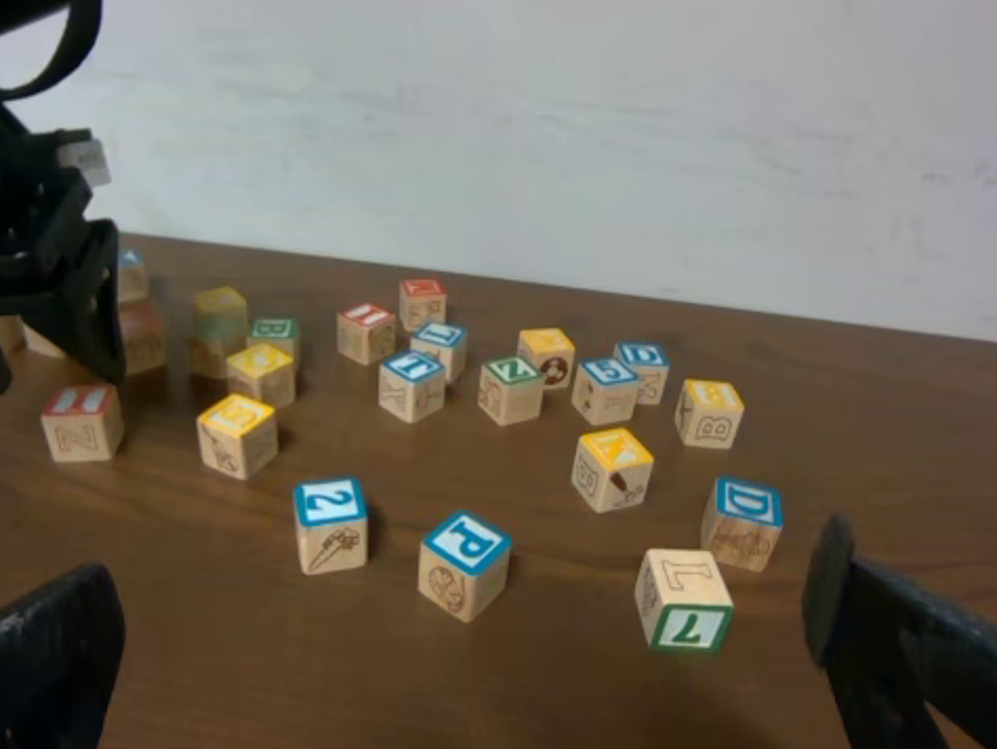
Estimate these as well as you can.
Does the gripper move away from the blue-faced cube seen at (743, 514) when it travels right?
no

in the image, relative to the blue-faced cube seen at (743, 514), is the block seen at (468, 548) left or right?
left

